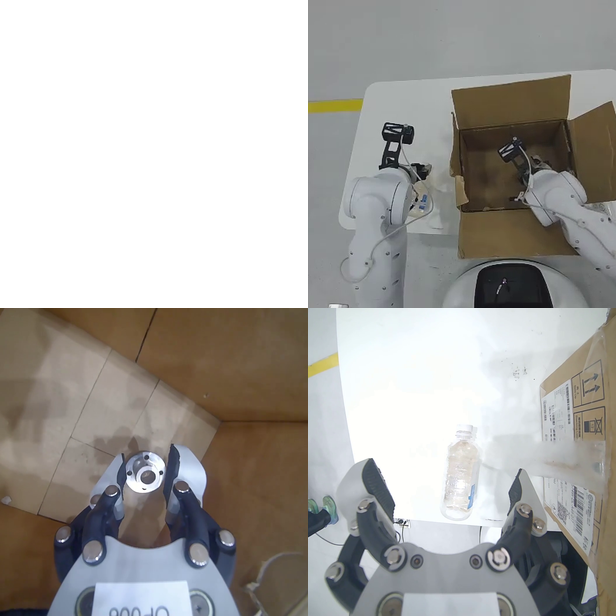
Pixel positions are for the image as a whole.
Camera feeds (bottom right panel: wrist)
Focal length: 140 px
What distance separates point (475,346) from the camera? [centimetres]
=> Approx. 25.9 centimetres
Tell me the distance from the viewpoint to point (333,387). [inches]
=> Approx. 38.0 inches
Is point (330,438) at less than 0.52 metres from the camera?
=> No
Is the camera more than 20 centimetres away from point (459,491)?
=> Yes
